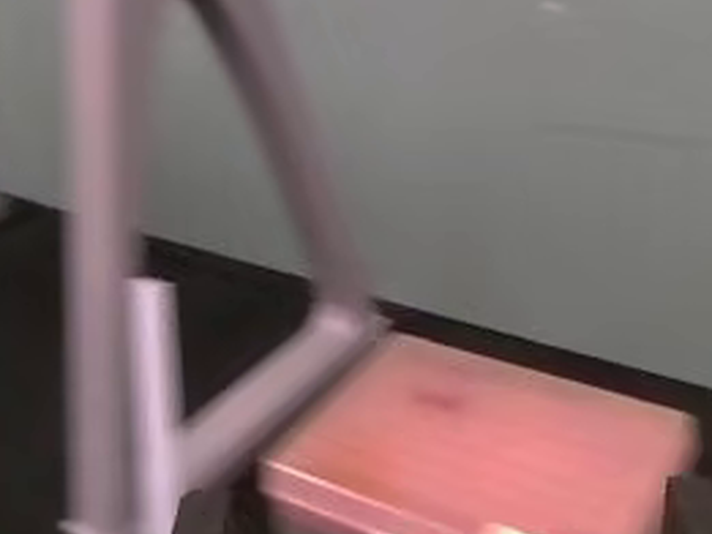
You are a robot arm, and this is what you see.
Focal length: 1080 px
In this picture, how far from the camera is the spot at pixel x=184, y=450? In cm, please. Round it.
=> 43 centimetres.
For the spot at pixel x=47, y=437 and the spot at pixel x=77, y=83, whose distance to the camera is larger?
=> The spot at pixel x=47, y=437.
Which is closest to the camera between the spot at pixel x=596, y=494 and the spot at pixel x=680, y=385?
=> The spot at pixel x=596, y=494.
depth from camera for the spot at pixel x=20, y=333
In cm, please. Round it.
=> 54 centimetres.
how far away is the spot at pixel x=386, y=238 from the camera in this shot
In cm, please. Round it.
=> 89 centimetres.
